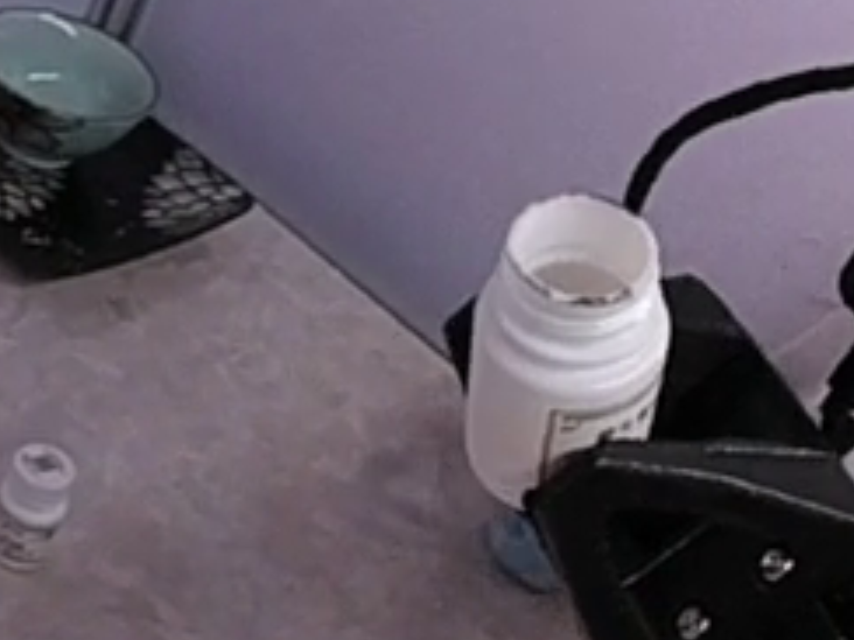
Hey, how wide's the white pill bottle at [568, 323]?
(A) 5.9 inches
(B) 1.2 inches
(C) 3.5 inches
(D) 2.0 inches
(B) 1.2 inches
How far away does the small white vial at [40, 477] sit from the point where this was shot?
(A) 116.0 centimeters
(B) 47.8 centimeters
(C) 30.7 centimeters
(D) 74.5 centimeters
(B) 47.8 centimeters
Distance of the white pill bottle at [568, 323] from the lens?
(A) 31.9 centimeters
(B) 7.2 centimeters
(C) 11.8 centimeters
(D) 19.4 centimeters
(D) 19.4 centimeters
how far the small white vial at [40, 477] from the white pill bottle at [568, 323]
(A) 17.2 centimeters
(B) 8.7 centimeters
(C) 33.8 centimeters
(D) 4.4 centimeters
(C) 33.8 centimeters
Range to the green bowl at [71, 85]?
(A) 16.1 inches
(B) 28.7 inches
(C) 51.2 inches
(B) 28.7 inches
